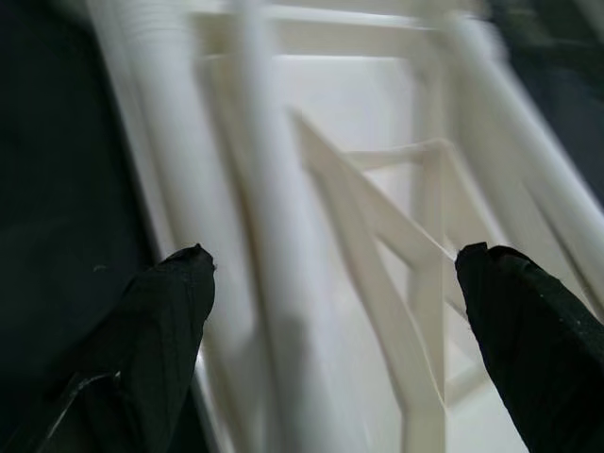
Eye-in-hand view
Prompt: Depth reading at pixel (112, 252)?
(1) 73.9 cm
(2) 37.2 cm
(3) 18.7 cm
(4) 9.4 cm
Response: (3) 18.7 cm

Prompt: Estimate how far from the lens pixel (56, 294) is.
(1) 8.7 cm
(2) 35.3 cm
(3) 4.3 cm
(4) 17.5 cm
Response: (4) 17.5 cm

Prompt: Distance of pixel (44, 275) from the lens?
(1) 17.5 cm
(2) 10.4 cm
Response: (1) 17.5 cm

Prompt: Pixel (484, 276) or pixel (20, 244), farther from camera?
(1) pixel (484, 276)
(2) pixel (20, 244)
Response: (2) pixel (20, 244)

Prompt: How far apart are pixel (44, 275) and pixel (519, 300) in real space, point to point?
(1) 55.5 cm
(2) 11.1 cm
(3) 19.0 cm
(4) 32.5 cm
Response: (3) 19.0 cm

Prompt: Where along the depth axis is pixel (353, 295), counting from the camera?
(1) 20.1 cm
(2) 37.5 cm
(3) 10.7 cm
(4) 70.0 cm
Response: (1) 20.1 cm

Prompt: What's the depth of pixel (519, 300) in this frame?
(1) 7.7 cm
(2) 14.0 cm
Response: (1) 7.7 cm

